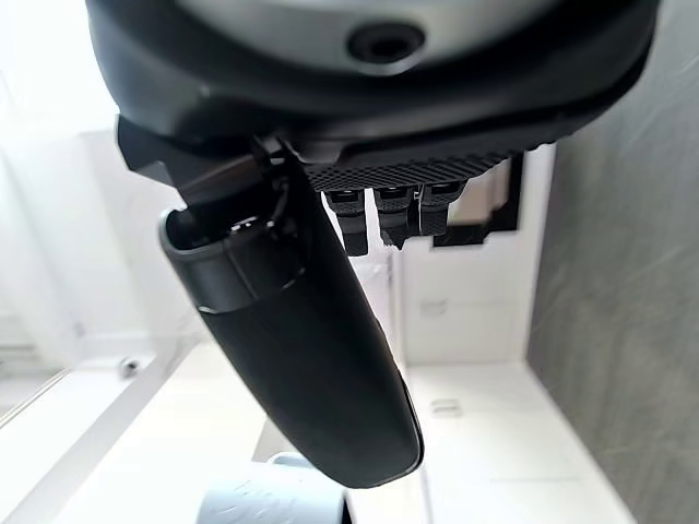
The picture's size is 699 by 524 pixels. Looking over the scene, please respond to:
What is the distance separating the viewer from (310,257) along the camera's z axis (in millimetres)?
68

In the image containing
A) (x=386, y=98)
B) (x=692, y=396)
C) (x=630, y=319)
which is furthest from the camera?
(x=630, y=319)

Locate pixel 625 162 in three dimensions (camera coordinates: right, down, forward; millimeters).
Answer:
(897, -368, 1070)

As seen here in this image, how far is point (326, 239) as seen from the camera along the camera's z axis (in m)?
0.073

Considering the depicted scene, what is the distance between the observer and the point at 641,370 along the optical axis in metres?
1.066

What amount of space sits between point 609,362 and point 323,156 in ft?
5.027

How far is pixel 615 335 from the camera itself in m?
1.175

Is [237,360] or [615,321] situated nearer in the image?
[237,360]

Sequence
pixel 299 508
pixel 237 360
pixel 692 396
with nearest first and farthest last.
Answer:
pixel 237 360, pixel 299 508, pixel 692 396

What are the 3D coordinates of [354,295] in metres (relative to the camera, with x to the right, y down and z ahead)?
(0.001, 0.005, 0.075)

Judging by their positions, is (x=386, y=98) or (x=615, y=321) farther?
(x=615, y=321)

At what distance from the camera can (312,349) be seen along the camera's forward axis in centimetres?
6.9

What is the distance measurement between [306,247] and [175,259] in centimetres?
2.5

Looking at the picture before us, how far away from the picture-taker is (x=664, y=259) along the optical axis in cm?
95.8

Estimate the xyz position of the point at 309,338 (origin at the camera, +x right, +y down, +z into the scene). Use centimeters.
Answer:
(-0.8, 1.3, 6.8)

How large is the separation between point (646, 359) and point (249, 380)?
139.4cm

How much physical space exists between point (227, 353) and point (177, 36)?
0.186 feet

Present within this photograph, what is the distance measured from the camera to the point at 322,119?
0.175 ft

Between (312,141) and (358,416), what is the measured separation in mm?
59

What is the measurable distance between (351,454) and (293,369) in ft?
0.095

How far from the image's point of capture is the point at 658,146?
0.948 meters

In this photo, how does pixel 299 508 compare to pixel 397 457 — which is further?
pixel 299 508

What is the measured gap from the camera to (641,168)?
101.1 cm
